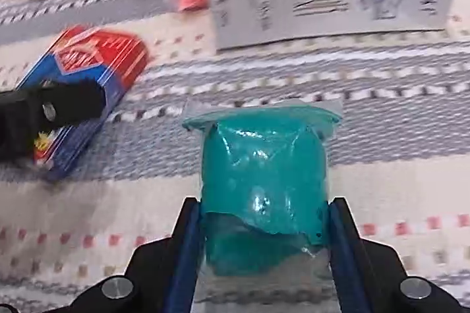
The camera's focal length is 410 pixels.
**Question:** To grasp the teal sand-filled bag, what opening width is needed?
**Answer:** About 3.9cm.

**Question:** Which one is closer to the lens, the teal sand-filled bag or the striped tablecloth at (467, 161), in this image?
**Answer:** The teal sand-filled bag.

